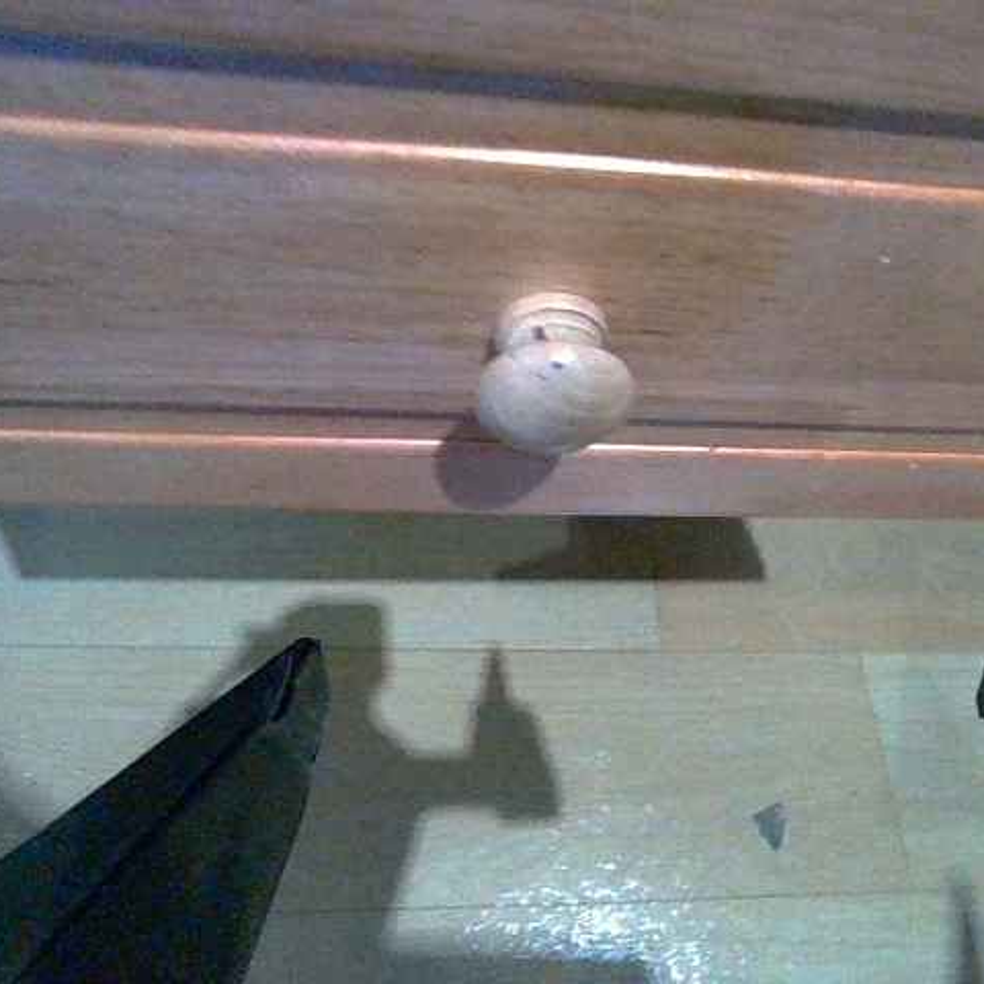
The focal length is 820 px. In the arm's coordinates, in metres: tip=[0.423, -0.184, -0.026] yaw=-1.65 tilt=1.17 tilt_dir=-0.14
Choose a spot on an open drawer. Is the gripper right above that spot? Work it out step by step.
Open drawer: at (845, 247)
Going straight down, the gripper lands at: (473, 976)
Error right in the picture ≈ 0.029 m
Error up in the picture ≈ 0.065 m
Picture right, in the arm's axes = (cos(yaw), sin(yaw)) = (cos(-1.65), sin(-1.65)) = (-0.079, -0.997)
Picture up, in the arm's axes = (-sin(yaw), cos(yaw)) = (0.997, -0.079)
Move = error right · picture right + error up · picture up = 0.029 · (-0.079, -0.997) + 0.065 · (0.997, -0.079) = (0.063, -0.034) m
Target = tip + move = (0.423, -0.184) + (0.063, -0.034) = (0.486, -0.218) m
Distance to move = √(0.063² + (-0.034)²) = 0.072 m
Lined up (within 0.02 m)? 0.072 ≥ 0.02, so no
